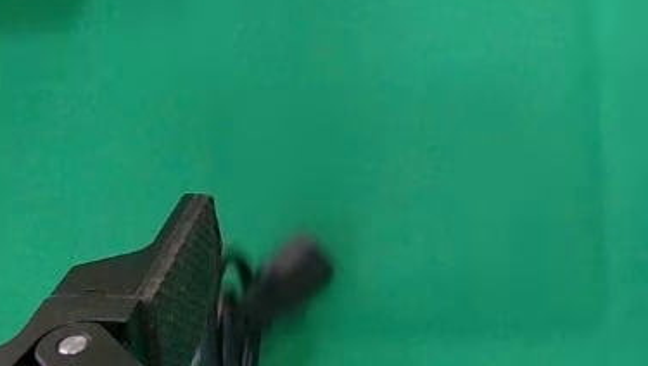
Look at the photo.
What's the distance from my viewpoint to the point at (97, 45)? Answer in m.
about 0.339 metres
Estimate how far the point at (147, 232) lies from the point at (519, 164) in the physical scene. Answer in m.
about 0.160 metres
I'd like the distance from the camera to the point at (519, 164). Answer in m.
about 0.318 metres
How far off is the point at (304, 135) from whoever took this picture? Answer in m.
about 0.327 metres
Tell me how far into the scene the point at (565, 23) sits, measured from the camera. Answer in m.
about 0.325 metres
